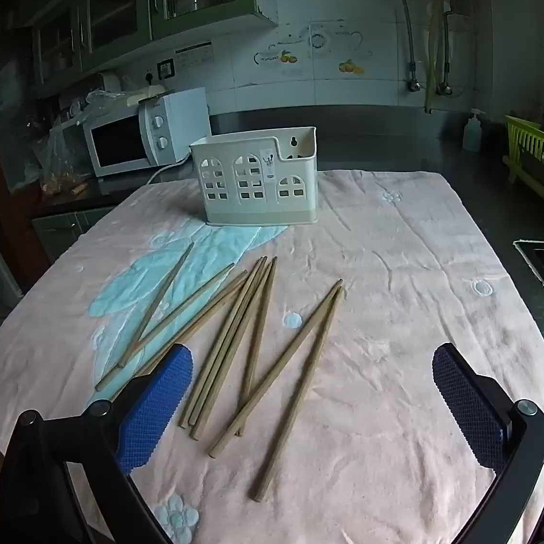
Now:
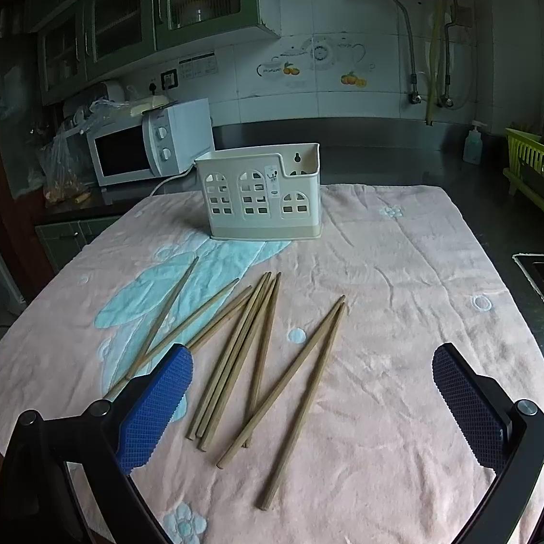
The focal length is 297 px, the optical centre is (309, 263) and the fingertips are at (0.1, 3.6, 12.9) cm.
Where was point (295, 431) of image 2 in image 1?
[290, 419]
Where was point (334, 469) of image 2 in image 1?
[330, 458]
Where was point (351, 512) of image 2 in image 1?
[348, 504]
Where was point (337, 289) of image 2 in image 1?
[334, 273]
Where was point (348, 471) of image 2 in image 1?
[345, 460]
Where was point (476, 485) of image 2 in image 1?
[478, 476]
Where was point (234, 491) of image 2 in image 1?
[227, 482]
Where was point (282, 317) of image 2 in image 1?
[277, 302]
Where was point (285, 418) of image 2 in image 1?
[280, 405]
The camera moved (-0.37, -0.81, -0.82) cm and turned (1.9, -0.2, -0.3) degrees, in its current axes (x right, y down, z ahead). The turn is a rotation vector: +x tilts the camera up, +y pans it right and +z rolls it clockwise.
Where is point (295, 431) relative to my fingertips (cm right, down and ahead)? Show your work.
Same point in image 1: (290, 419)
Lens distortion: too large to triangulate
Depth by eye ≈ 21.9 cm
Right of the camera ≈ -1.2 cm
Down from the camera ≈ 14.0 cm
Offset = (right, down, depth) − fingertips = (-1.2, 14.0, 21.9) − (0.1, 3.6, 12.9) = (-1.3, 10.4, 9.0) cm
Is that point where the fingertips would close? no
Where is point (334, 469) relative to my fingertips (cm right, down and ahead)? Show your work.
Same point in image 1: (330, 458)
Lens distortion: too large to triangulate
Depth by eye ≈ 19.1 cm
Right of the camera ≈ 2.0 cm
Down from the camera ≈ 16.1 cm
Offset = (right, down, depth) − fingertips = (2.0, 16.1, 19.1) − (0.1, 3.6, 12.9) = (1.9, 12.5, 6.2) cm
Is that point where the fingertips would close? no
